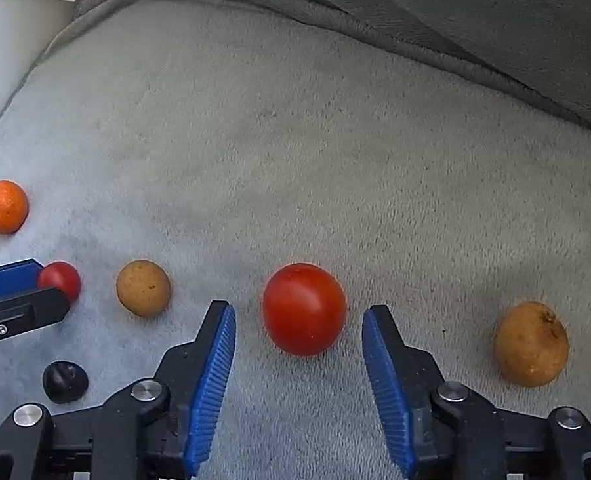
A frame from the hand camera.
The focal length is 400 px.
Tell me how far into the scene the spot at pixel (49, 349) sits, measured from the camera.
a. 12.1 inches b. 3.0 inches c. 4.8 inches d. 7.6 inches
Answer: d
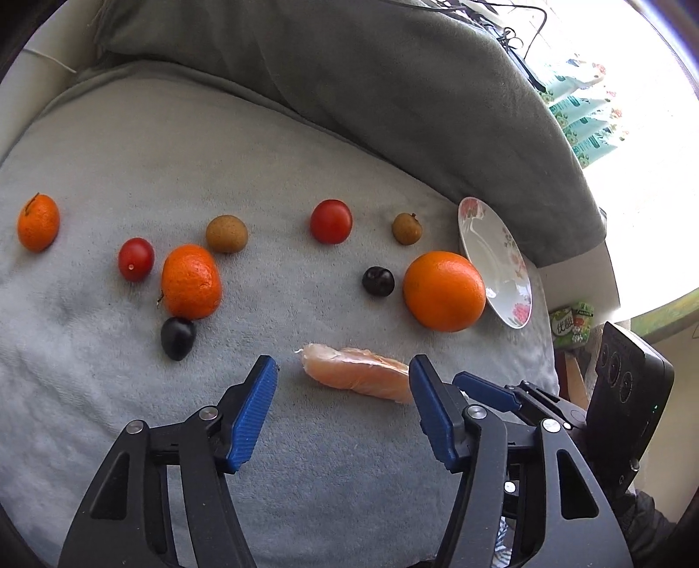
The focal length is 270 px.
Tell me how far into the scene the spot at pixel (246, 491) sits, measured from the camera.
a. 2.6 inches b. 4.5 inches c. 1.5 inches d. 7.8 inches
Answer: b
